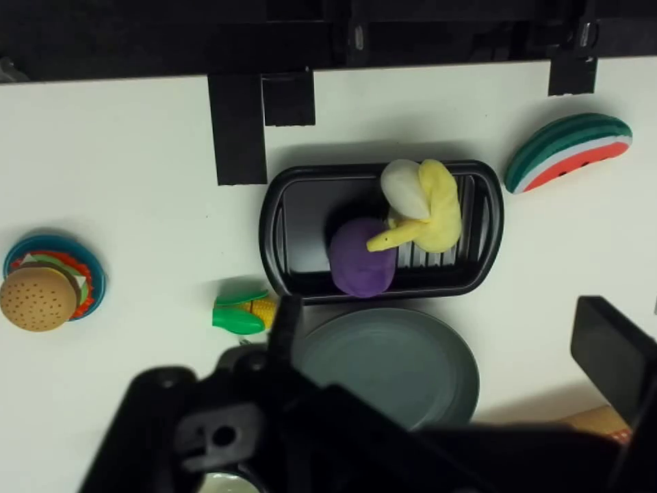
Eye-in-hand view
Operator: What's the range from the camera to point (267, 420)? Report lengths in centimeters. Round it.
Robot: 10 centimeters
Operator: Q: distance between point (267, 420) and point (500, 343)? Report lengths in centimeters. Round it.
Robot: 57 centimeters
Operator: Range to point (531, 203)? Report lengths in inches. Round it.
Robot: 22 inches
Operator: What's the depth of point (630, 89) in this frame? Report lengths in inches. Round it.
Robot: 20 inches
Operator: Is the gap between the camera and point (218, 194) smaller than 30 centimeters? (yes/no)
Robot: no
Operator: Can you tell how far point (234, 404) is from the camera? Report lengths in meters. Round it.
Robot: 0.11 meters
